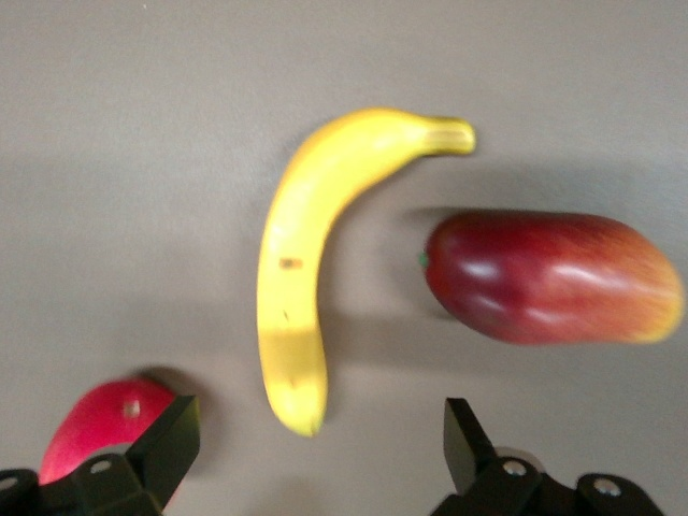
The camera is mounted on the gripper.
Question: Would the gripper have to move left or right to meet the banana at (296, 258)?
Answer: Left

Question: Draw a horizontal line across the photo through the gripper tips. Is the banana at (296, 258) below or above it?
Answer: Above

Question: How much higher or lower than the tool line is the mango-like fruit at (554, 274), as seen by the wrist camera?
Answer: Up by 2.2 in

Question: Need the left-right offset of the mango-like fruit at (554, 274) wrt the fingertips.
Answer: Right by 3.8 in

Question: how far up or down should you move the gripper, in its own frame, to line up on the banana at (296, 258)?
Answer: Up by 2.4 in

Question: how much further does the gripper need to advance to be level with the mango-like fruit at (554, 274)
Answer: Around 0.6 in

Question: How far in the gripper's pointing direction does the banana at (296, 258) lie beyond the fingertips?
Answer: Around 1.8 in

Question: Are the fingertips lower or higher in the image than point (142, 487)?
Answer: Higher

